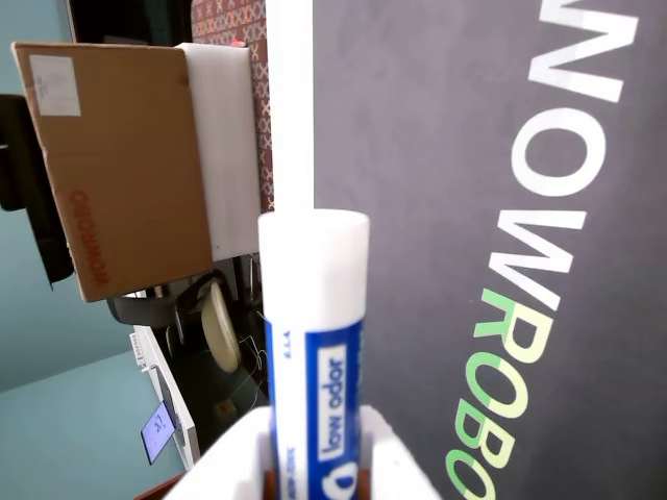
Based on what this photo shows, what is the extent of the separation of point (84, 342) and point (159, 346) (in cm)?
90.6

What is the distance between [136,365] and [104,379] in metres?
0.234

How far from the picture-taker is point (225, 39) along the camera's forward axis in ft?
2.454

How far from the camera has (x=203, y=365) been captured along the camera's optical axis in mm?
2881

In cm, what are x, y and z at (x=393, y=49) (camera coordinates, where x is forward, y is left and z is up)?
(22.9, -3.9, 13.0)

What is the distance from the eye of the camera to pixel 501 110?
0.182 m

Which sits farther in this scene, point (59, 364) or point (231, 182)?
point (59, 364)

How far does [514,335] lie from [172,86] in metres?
0.645

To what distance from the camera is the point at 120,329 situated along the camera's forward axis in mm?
2997

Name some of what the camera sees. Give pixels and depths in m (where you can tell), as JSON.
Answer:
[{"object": "mat", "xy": [438, 156], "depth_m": 0.219}, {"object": "marker", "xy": [314, 345]}]

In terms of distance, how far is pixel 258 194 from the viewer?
786 millimetres

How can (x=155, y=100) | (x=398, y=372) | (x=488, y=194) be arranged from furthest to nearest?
(x=155, y=100) → (x=398, y=372) → (x=488, y=194)

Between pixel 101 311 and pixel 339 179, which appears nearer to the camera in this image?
pixel 339 179

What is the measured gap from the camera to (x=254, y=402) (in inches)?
102.02

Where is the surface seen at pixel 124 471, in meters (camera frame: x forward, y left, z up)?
(2.197, 1.261, -1.314)

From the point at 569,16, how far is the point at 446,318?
17.0 cm

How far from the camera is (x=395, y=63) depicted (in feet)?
0.752

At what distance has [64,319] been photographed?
106.81 inches
